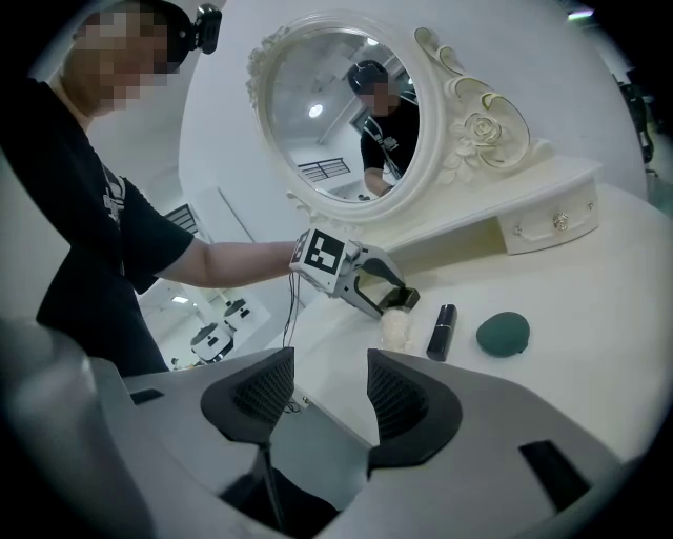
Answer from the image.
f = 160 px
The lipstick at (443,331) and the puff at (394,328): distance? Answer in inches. 3.1 in
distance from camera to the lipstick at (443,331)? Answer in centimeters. 15.9 cm
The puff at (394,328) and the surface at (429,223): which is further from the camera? The surface at (429,223)
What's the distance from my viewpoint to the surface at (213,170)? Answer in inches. 36.8 in
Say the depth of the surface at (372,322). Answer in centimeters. 30.2 cm
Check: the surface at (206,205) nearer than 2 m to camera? Yes
